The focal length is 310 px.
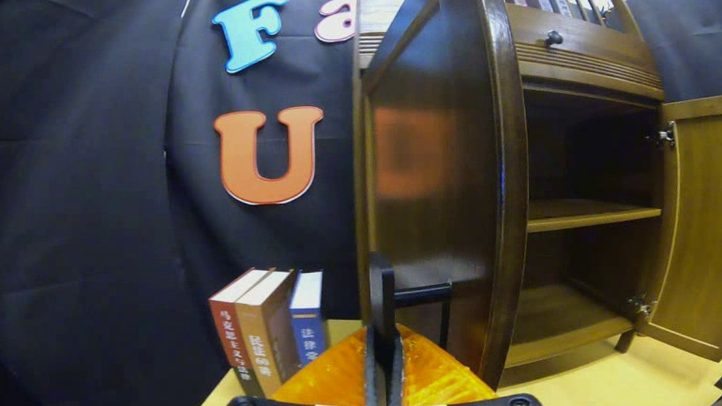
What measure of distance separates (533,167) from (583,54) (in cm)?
39.9

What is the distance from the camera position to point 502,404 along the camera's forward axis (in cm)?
5.9

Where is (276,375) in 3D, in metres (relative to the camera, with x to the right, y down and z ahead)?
(-0.135, 0.296, 0.373)

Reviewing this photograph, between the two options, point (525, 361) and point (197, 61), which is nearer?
point (525, 361)

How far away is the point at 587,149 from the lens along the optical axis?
1.885 ft

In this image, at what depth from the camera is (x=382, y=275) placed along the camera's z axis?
0.115 m

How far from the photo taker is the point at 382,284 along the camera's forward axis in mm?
115

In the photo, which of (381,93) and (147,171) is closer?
(381,93)

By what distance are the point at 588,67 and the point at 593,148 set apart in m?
0.342

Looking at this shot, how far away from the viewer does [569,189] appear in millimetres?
661

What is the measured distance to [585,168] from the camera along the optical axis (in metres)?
0.592

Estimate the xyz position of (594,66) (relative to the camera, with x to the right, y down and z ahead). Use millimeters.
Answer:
(344, -233, 300)

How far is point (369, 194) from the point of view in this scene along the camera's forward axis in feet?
1.139

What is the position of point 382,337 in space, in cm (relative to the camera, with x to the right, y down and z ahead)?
(0.8, 6.6, 11.7)

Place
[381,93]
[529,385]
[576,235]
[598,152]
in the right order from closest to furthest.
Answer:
[381,93], [529,385], [598,152], [576,235]

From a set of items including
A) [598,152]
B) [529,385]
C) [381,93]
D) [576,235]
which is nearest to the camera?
[381,93]

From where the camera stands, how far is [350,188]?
79.7 centimetres

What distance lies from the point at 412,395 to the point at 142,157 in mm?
813

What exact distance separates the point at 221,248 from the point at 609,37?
1.059 meters

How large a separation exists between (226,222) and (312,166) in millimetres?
306

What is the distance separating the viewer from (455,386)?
79 mm

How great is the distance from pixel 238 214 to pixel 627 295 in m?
0.986
